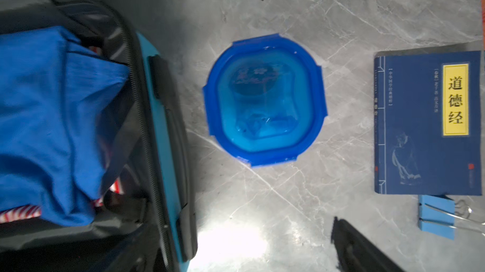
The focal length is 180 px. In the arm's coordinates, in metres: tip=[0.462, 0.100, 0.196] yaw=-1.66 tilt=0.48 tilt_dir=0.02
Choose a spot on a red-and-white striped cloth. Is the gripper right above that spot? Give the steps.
Red-and-white striped cloth: at (35, 213)
Where the gripper would land: (246, 164)
Error right in the picture ≈ -0.291 m
Error up in the picture ≈ -0.057 m
Picture right, in the arm's axes = (cos(yaw), sin(yaw)) = (cos(-1.66), sin(-1.66)) = (-0.089, -0.996)
Picture up, in the arm's axes = (-sin(yaw), cos(yaw)) = (0.996, -0.089)
Move = error right × picture right + error up × picture up = -0.291 × (-0.089, -0.996) + (-0.057) × (0.996, -0.089) = (-0.031, 0.295) m
New position = tip + move = (0.462, 0.100) + (-0.031, 0.295) = (0.431, 0.395) m
Length of the move = √((-0.031)² + 0.295²) = 0.297 m
Lined up (within 0.02 m)? 0.297 ≥ 0.02, so no
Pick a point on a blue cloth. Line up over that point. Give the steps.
Blue cloth: at (48, 85)
Where the gripper would land: (246, 164)
Error right in the picture ≈ -0.211 m
Error up in the picture ≈ 0.095 m
Picture right, in the arm's axes = (cos(yaw), sin(yaw)) = (cos(-1.66), sin(-1.66)) = (-0.089, -0.996)
Picture up, in the arm's axes = (-sin(yaw), cos(yaw)) = (0.996, -0.089)
Move = error right × picture right + error up × picture up = -0.211 × (-0.089, -0.996) + 0.095 × (0.996, -0.089) = (0.113, 0.202) m
New position = tip + move = (0.462, 0.100) + (0.113, 0.202) = (0.575, 0.302) m
Length of the move = √(0.113² + 0.202²) = 0.231 m
Lined up before moving (within 0.02 m)? 0.231 ≥ 0.02, so no
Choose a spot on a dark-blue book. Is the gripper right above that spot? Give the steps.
Dark-blue book: at (426, 87)
Where the gripper would land: (246, 164)
Error right in the picture ≈ 0.252 m
Error up in the picture ≈ 0.104 m
Picture right, in the arm's axes = (cos(yaw), sin(yaw)) = (cos(-1.66), sin(-1.66)) = (-0.089, -0.996)
Picture up, in the arm's axes = (-sin(yaw), cos(yaw)) = (0.996, -0.089)
Move = error right × picture right + error up × picture up = 0.252 × (-0.089, -0.996) + 0.104 × (0.996, -0.089) = (0.081, -0.260) m
New position = tip + move = (0.462, 0.100) + (0.081, -0.260) = (0.543, -0.160) m
Length of the move = √(0.081² + (-0.260)²) = 0.272 m
Lined up (within 0.02 m)? 0.272 ≥ 0.02, so no
